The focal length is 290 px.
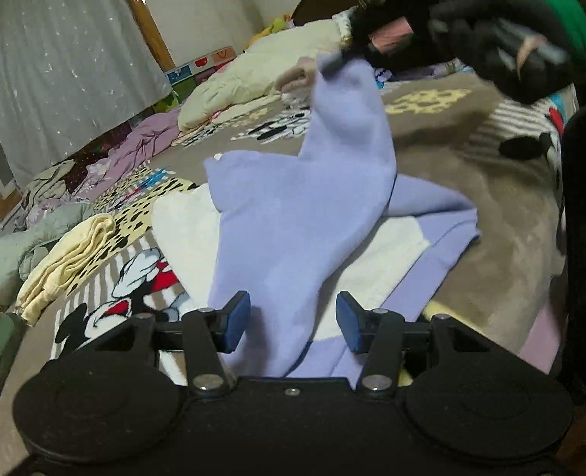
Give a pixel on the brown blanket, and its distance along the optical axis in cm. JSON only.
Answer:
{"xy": [464, 169], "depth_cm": 22.2}

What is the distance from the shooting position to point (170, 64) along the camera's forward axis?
4.720 feet

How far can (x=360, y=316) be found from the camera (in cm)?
10.3

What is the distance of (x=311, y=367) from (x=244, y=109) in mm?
1014

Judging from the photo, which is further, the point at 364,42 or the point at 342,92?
the point at 342,92

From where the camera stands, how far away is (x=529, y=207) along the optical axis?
0.158 metres

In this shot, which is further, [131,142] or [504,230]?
[131,142]

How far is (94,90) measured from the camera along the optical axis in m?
1.175

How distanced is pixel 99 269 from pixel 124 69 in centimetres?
149.7

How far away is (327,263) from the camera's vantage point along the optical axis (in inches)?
6.85

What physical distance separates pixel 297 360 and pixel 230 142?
611 millimetres

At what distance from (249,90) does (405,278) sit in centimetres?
100.2

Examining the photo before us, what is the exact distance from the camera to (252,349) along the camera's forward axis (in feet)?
0.481

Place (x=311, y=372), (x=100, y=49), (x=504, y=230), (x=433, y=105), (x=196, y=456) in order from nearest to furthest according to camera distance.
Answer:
(x=196, y=456), (x=311, y=372), (x=504, y=230), (x=433, y=105), (x=100, y=49)

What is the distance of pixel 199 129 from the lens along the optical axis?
1.119 metres

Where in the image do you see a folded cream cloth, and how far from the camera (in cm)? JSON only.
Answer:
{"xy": [66, 261], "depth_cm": 37.9}

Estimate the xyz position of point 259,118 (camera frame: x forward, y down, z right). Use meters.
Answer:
(0.744, -0.332, -0.093)

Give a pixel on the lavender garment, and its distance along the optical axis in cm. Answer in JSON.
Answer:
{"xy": [311, 215], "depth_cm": 21.9}

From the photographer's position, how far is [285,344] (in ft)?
0.469

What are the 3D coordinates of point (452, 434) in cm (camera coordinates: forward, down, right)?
(3.9, 3.9, 3.1)
